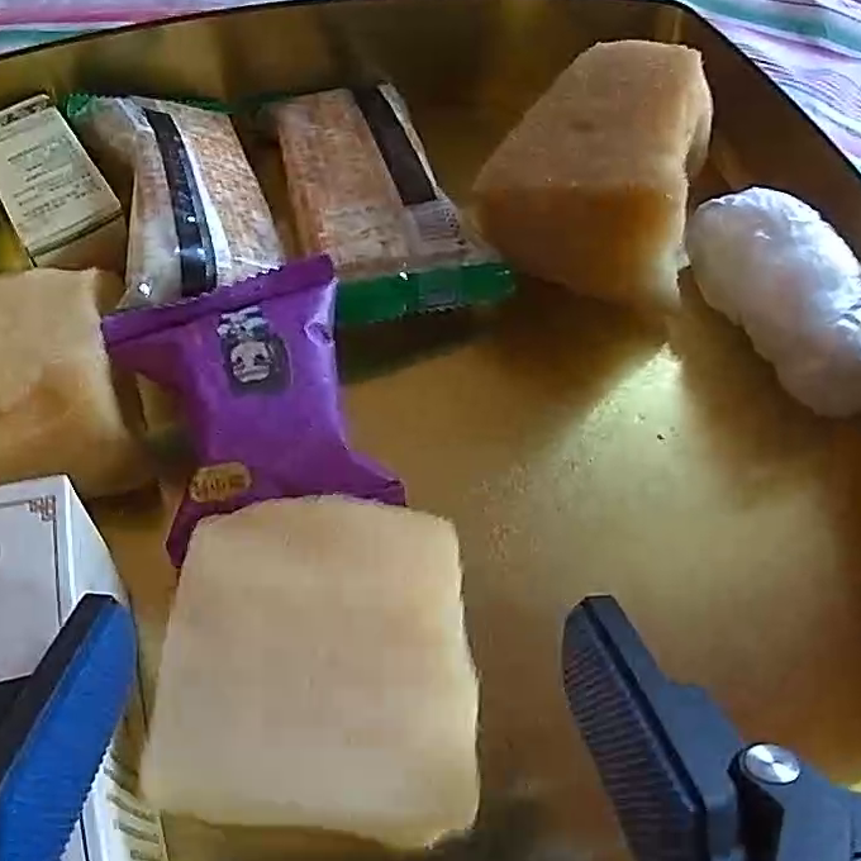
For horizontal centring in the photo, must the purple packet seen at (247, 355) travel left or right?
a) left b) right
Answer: b
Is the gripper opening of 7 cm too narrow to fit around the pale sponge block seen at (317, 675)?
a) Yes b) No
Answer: b
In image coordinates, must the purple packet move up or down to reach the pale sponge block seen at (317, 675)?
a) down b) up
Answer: a
